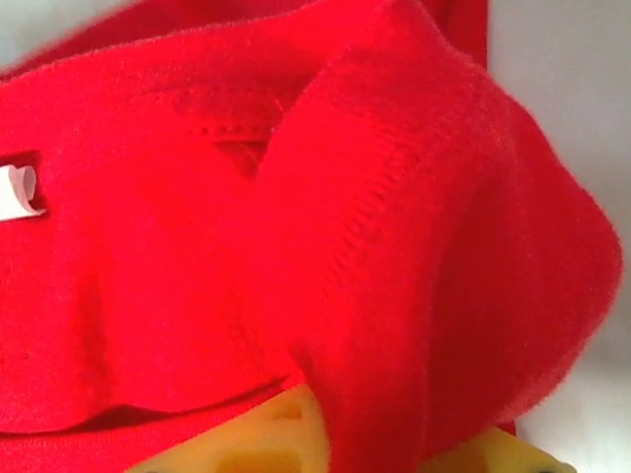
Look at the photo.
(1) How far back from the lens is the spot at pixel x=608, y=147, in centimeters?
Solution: Around 13.1 cm.
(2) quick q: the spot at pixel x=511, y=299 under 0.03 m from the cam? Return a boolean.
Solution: false
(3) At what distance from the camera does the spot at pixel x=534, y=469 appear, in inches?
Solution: Roughly 2.5 in.
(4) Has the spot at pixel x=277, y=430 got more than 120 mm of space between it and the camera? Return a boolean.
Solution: false
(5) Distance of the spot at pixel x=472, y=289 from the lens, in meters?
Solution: About 0.066 m from the camera.
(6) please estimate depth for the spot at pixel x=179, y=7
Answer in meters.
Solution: About 0.186 m from the camera.
